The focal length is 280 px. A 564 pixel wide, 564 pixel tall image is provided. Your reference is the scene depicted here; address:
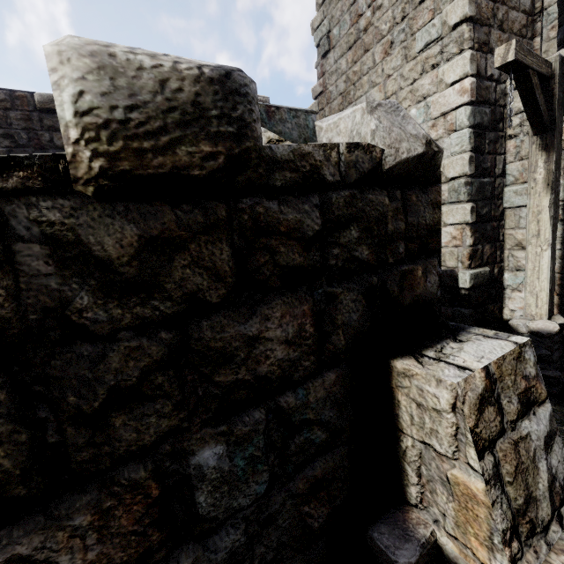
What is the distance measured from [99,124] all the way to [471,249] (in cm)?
608

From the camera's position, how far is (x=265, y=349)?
1.29 meters

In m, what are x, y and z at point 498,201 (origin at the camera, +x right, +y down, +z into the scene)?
(4.21, -1.57, 5.49)

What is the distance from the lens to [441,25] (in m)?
5.03

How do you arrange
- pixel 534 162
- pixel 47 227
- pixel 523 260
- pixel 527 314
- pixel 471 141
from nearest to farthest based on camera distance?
pixel 47 227 < pixel 534 162 < pixel 527 314 < pixel 471 141 < pixel 523 260

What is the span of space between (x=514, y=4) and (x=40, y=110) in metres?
11.1

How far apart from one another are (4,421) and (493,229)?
696 centimetres

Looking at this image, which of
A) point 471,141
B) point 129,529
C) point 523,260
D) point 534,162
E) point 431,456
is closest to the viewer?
point 129,529

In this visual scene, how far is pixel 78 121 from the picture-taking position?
2.65 ft

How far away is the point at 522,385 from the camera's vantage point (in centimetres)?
156

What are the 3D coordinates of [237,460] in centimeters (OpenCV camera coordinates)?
(-20, 80, 126)

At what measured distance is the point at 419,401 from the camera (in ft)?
4.97

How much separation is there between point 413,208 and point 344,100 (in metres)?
7.39

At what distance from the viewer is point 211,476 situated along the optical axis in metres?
1.20

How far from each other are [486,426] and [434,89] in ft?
20.3

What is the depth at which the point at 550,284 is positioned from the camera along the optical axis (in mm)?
4133

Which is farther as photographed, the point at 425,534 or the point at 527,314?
the point at 527,314

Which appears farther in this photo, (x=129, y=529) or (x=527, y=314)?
(x=527, y=314)

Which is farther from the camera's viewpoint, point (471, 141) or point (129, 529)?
point (471, 141)

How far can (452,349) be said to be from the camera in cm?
166

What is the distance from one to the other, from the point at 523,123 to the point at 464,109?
4.09ft

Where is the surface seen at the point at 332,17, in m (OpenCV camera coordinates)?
(1.35, -7.04, 7.50)

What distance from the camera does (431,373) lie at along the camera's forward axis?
144 centimetres
